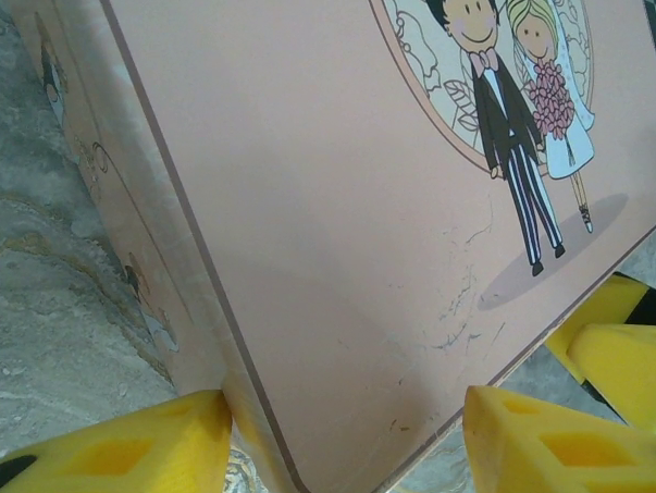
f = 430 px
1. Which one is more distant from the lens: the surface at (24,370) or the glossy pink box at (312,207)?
Of the surface at (24,370) and the glossy pink box at (312,207), the one farther from the camera is the surface at (24,370).
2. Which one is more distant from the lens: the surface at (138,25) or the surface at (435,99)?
Of the surface at (138,25) and the surface at (435,99), the one farther from the camera is the surface at (435,99).
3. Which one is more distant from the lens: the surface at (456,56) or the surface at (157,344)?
Of the surface at (456,56) and the surface at (157,344), the one farther from the camera is the surface at (157,344).
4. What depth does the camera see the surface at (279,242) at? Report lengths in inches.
The distance from the camera to the surface at (279,242) comes out to 3.2 in.
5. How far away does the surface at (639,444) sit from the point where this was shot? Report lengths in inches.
Looking through the camera, the surface at (639,444) is about 2.5 in away.
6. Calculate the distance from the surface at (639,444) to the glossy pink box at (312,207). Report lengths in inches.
From the surface at (639,444) to the glossy pink box at (312,207) it is 2.6 in.
